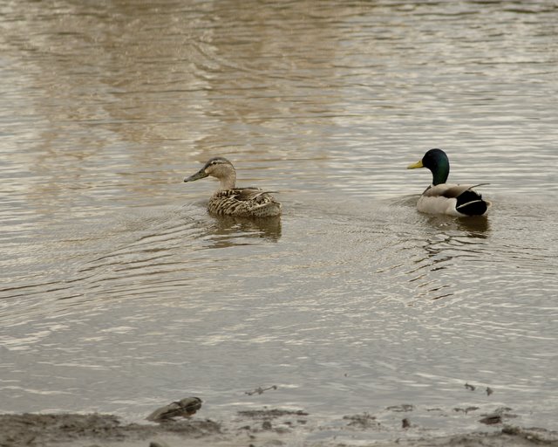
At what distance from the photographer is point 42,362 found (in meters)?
18.3

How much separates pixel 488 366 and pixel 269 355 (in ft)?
5.98

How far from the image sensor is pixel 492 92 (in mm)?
45062

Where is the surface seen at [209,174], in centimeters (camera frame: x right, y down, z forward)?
(-95, -68, 3137)

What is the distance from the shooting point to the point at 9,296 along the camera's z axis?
2223cm

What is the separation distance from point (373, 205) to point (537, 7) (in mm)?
44035

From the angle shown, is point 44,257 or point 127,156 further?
point 127,156

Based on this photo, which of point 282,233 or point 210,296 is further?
point 282,233

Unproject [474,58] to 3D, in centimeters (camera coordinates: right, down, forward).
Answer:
(459, -385, 5356)

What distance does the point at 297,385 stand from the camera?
16812 mm

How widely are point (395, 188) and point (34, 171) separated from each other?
5947 millimetres

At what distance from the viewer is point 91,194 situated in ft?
102

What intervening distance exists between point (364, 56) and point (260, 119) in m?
14.0

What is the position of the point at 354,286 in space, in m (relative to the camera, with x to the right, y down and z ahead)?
(0.73, 0.61, 22.09)

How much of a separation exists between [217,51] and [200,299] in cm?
3705

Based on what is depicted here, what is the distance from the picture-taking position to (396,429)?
15000mm

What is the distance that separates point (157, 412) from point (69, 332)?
4293 millimetres

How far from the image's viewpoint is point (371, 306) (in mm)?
20750

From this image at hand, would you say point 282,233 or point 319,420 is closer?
point 319,420

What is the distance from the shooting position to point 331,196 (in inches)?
1188

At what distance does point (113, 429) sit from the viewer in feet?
49.5

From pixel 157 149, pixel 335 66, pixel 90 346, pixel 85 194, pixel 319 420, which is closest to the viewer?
pixel 319 420

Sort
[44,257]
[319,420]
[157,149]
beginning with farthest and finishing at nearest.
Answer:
[157,149], [44,257], [319,420]
